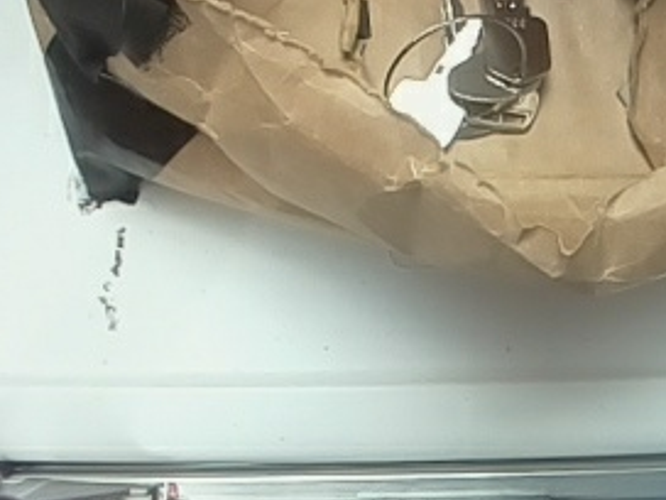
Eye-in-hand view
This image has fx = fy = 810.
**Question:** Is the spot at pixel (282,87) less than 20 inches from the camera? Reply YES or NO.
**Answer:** YES.

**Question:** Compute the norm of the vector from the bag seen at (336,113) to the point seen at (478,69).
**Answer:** 5.2 inches.

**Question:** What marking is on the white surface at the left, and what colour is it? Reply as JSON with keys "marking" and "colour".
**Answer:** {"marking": "small broken scuffs or scribbles", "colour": "black"}

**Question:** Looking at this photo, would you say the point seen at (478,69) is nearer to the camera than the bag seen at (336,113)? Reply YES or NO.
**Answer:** NO.

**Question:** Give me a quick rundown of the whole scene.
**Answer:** A crumpled piece of brown paper, possibly a bag, sits on a white surface with black tape or a similar dark patch at its left side. A metal ring with shiny and dark pieces is on the paper near the top. There's a metallic-looking strip along the bottom edge of the view.

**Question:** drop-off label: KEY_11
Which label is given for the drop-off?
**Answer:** KEY_11

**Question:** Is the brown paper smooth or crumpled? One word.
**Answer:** Crumpled

